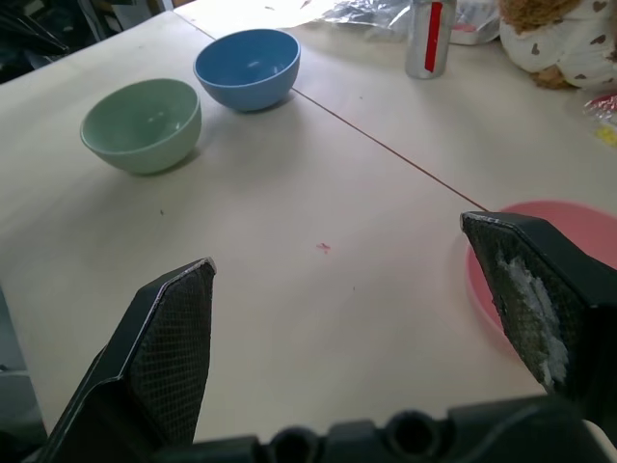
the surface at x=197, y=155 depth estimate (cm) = 42
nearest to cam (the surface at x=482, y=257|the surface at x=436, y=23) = surface at x=482, y=257
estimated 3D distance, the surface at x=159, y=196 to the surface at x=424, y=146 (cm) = 28
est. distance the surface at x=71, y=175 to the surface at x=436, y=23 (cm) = 44
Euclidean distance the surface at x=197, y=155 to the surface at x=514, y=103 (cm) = 37
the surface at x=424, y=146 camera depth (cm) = 41
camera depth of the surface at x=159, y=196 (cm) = 39
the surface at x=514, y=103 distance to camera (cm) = 44
